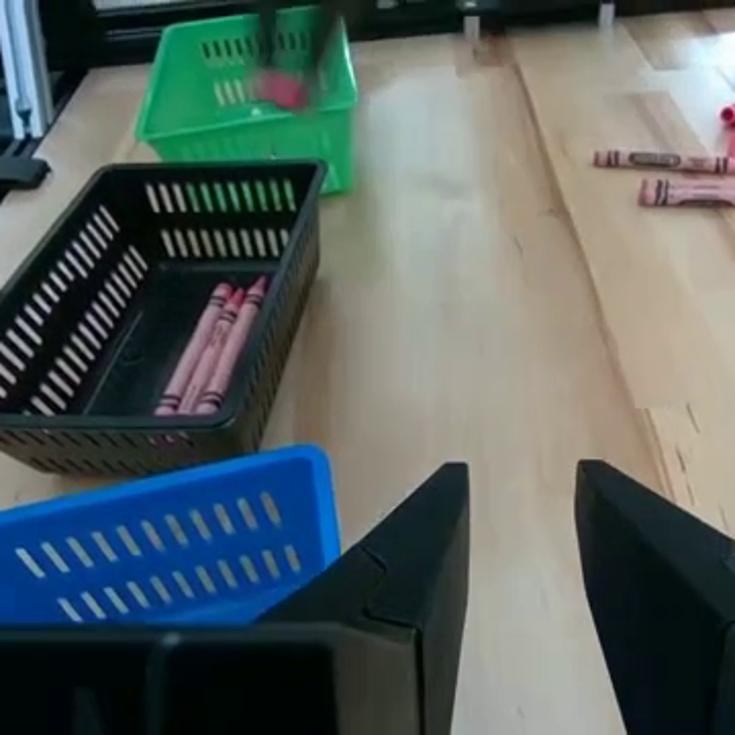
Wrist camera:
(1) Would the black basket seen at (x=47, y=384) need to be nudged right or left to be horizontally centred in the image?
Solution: Right
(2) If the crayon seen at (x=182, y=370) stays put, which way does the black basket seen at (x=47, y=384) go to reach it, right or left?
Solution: Right
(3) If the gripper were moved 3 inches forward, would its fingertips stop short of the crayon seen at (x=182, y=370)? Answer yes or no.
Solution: Yes
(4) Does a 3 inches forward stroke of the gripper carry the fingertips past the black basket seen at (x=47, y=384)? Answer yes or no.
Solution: No
